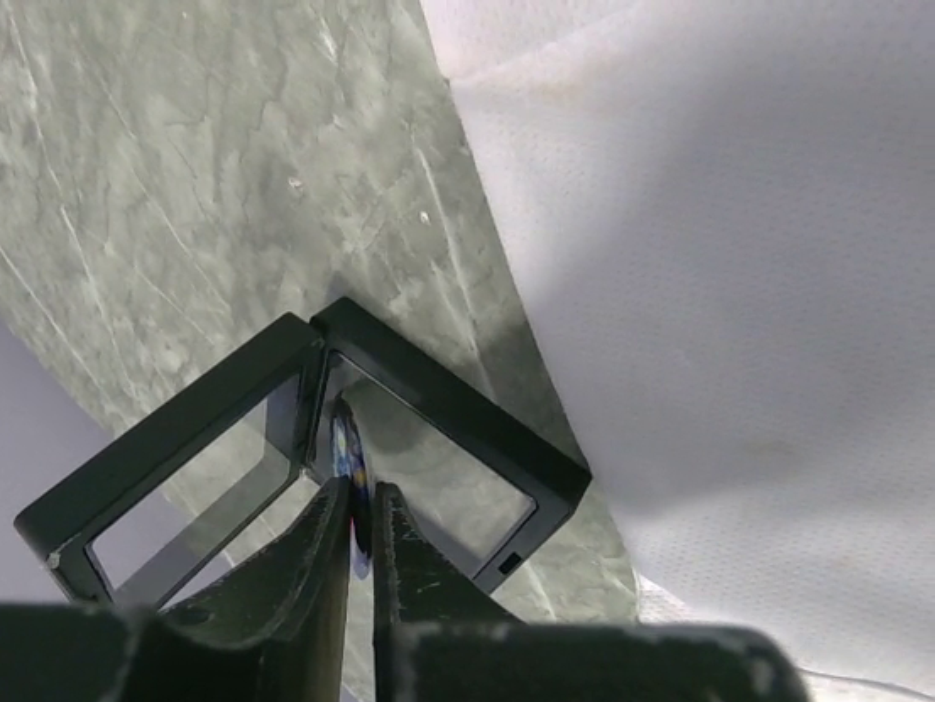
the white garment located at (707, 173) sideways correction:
Right: 4.6 centimeters.
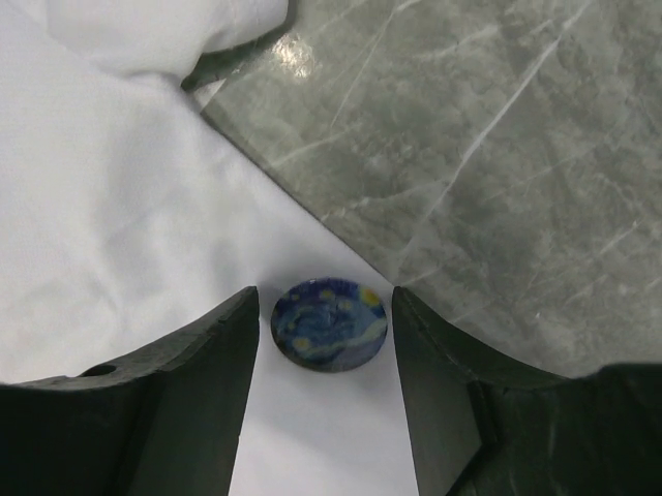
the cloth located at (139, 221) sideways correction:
Left: 6.6 centimeters.
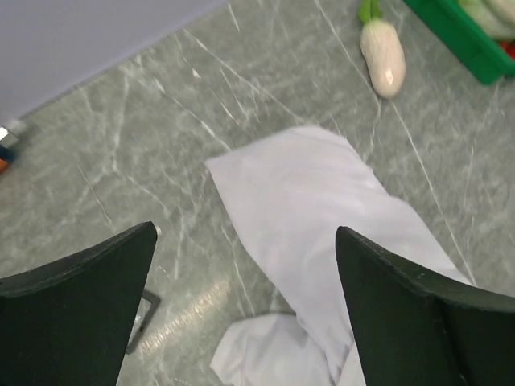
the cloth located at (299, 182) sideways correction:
Right: 6.2 centimeters.
